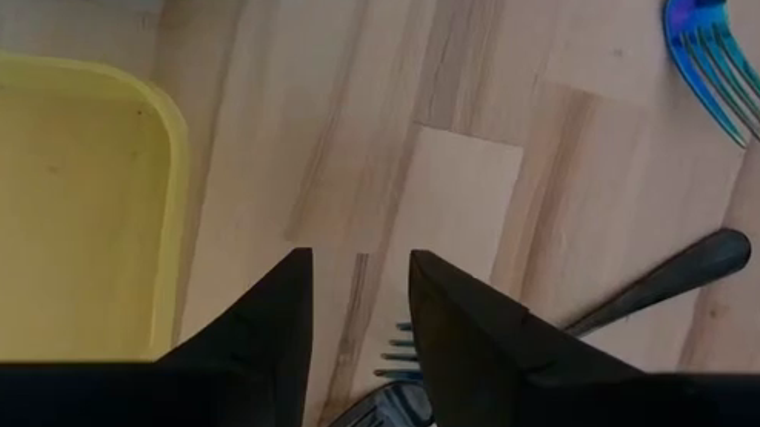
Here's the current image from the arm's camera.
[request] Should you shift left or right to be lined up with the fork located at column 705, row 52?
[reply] Right, judging by the image.
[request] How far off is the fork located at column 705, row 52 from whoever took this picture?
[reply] 7.4 inches or so.
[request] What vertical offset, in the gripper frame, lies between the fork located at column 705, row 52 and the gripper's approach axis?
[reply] I'd say 1.6 inches up.
